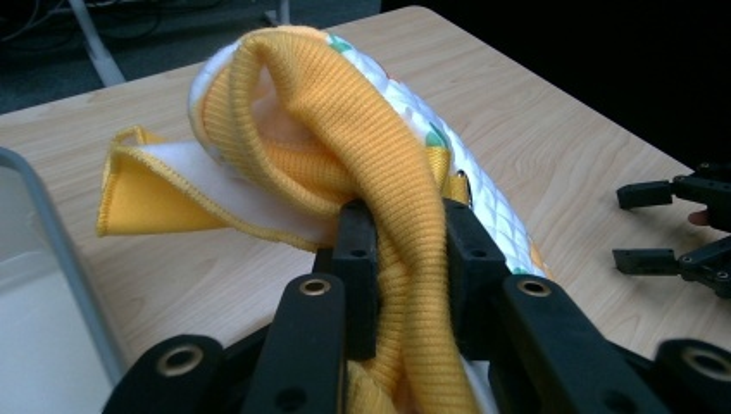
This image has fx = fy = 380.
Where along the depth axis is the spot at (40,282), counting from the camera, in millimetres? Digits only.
240
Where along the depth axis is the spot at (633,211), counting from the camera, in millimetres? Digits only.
359
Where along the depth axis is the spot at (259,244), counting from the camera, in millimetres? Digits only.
282
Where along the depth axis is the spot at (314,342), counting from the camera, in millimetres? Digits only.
56
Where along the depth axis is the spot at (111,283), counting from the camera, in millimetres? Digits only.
248
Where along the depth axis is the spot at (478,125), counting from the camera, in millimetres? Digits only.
408
